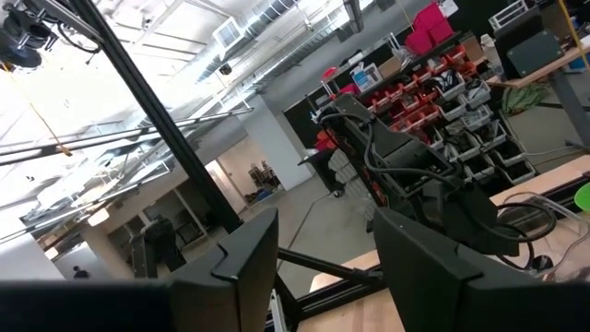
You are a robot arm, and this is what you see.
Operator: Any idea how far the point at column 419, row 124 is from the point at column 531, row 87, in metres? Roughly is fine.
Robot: 2.10
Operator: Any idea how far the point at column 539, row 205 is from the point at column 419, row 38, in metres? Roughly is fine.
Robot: 1.71
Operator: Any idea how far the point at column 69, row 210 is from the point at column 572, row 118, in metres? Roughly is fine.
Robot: 6.07
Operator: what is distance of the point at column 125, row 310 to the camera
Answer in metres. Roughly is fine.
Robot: 0.04
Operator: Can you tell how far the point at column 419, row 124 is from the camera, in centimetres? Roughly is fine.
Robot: 205
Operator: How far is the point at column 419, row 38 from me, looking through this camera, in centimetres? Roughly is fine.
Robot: 197
